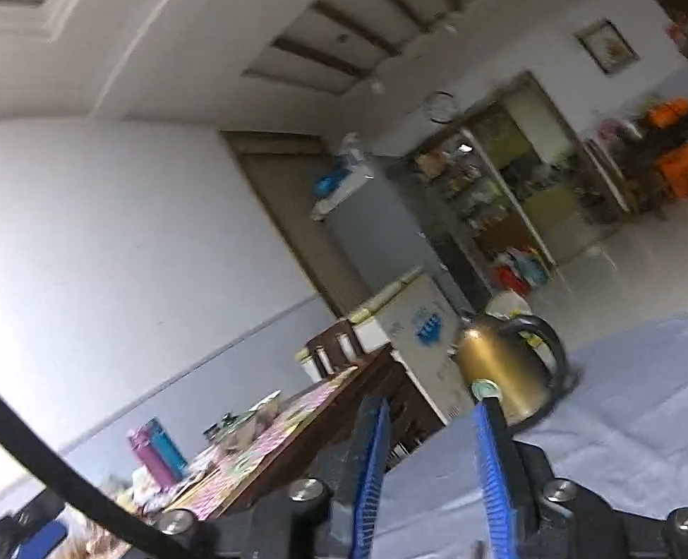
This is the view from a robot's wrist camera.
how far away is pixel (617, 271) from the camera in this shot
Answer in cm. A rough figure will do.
around 283 cm
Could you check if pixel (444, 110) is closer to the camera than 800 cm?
yes
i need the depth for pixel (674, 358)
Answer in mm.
around 519 mm
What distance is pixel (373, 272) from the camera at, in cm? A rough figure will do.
around 342 cm
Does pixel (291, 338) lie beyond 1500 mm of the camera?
yes
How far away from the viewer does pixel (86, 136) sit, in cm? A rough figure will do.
around 207 cm
